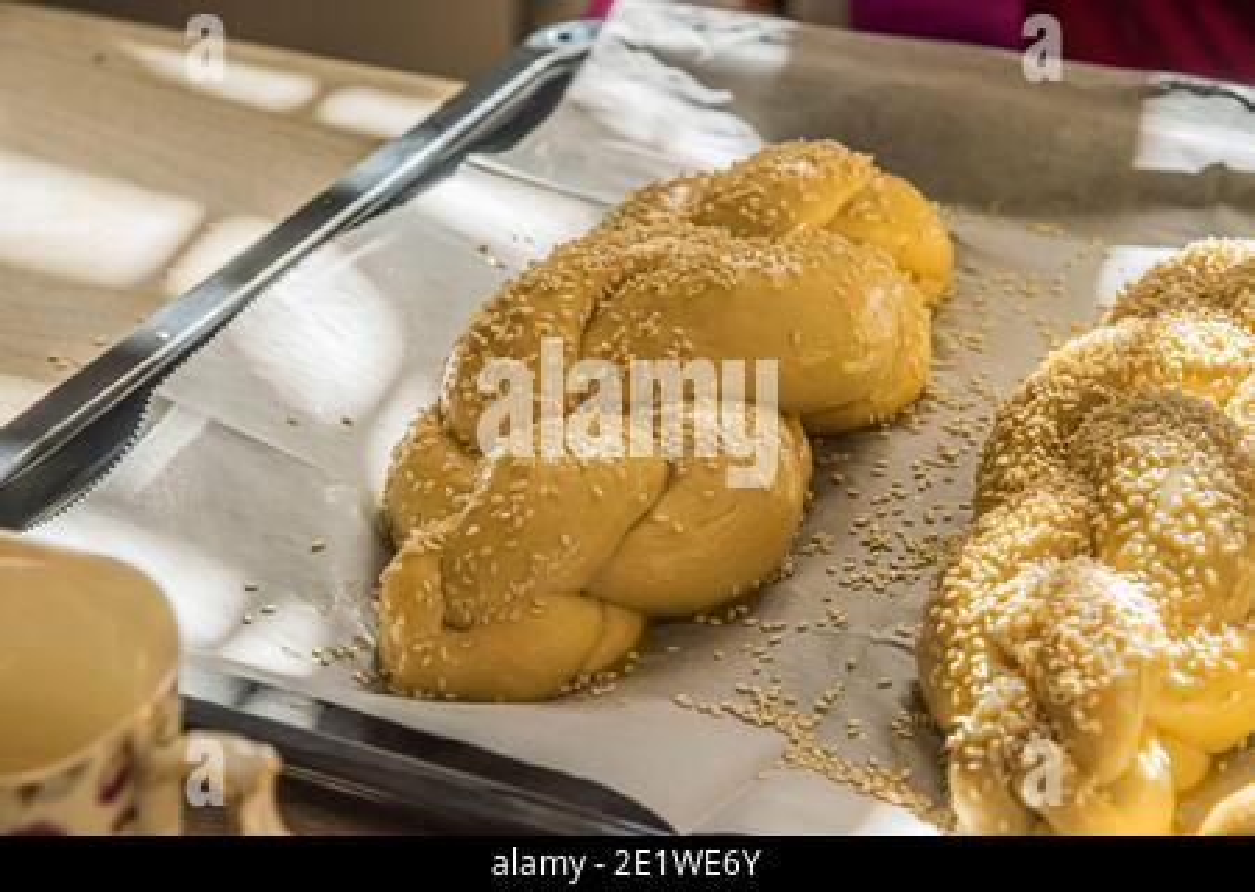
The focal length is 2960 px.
For a two-finger grasp, how wide is the braided challah dough located at (648, 517)? (Unit: centimetres) -> 12.9
